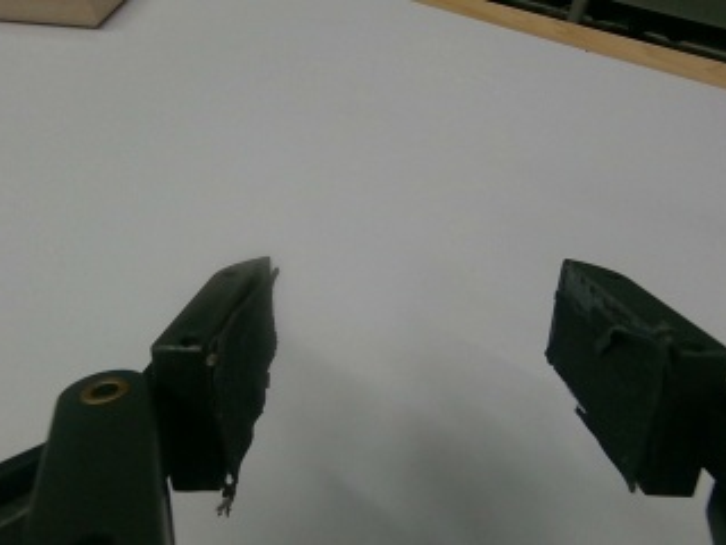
Input: How far does point 597,418 lie from the point of view of this shot? Tell me briefly.
Output: 0.083 meters from the camera.
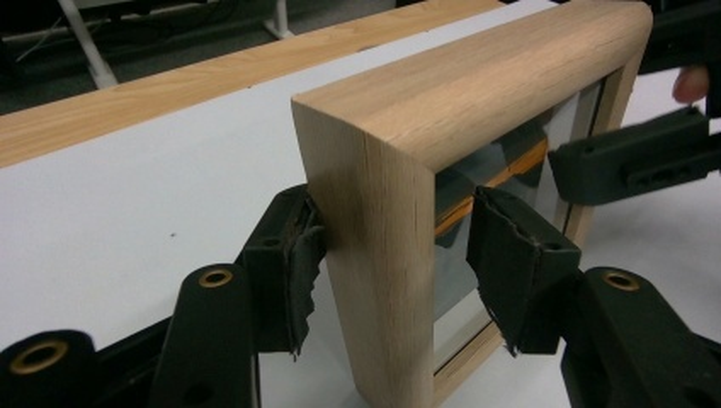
Input: How far does point 398,388 lie from the point of view of this shot? Tell me briefly.
Output: 0.101 meters from the camera.
